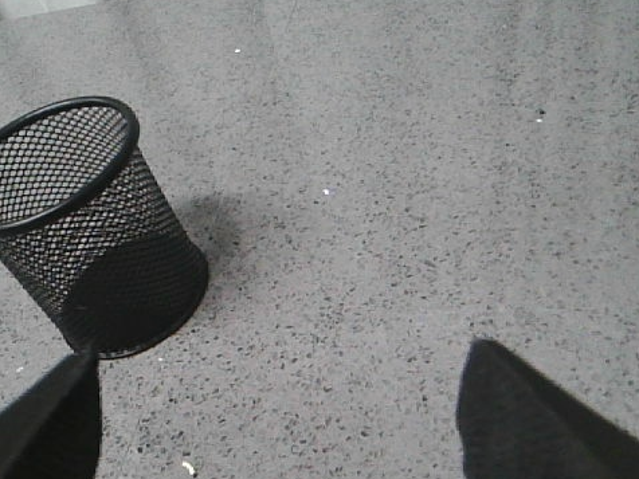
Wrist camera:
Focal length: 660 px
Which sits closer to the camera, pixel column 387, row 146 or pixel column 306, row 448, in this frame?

pixel column 306, row 448

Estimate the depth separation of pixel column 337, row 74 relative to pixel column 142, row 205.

approx. 0.162 m

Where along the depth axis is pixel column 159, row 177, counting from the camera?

approx. 0.418 m

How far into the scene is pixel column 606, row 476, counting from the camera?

approx. 0.074 m

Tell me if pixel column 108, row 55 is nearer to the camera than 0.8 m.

yes

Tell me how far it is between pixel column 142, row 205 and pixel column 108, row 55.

approx. 0.329 m

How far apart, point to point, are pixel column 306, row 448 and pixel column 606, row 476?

approx. 0.200 m

